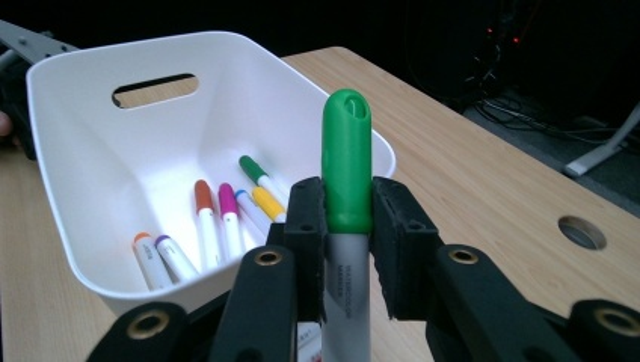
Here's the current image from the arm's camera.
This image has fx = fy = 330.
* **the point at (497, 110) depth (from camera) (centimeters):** 190
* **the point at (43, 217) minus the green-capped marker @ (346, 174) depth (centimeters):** 23
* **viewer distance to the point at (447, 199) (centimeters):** 39
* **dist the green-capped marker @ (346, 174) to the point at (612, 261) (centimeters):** 40
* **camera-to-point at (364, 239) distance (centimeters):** 10
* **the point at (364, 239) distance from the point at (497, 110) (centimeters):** 212
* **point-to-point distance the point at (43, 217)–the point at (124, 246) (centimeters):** 11
